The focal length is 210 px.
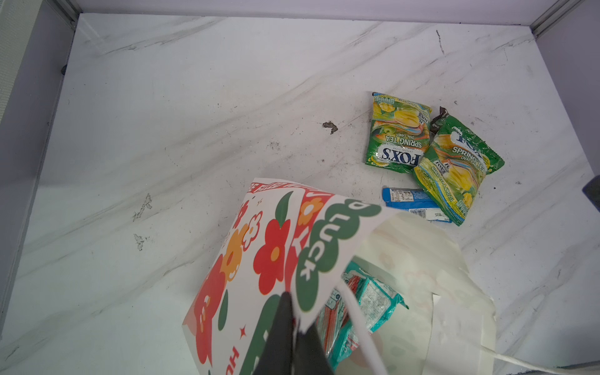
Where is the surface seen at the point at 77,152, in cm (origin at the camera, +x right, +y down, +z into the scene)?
(-39.3, -5.3, 38.1)

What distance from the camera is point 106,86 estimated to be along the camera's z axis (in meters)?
0.42

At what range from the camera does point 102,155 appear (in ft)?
1.26

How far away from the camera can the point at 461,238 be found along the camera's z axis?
15.70 inches

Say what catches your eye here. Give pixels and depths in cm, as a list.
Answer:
- topmost green packet [458,166]: 38.3 cm

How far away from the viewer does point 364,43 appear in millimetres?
503

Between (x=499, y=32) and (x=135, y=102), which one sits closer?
(x=135, y=102)

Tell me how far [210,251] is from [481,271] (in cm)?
48.6

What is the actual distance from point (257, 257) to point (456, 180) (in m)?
0.40

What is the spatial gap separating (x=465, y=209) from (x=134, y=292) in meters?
0.57

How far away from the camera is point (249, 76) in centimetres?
45.2

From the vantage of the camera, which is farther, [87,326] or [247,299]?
[87,326]

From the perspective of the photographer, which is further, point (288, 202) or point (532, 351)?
point (532, 351)

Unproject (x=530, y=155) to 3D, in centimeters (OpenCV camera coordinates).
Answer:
(51.5, -5.8, 46.1)

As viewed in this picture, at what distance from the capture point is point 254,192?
0.19 m

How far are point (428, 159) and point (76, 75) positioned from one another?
70.5 cm

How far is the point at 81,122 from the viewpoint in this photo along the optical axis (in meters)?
0.40

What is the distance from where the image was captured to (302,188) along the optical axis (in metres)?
0.13
